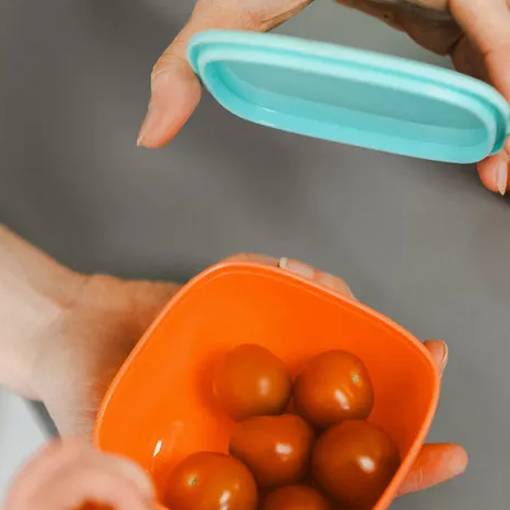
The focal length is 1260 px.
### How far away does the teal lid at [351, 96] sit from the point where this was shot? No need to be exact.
17 inches

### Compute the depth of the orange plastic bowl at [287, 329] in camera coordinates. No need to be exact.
20 inches

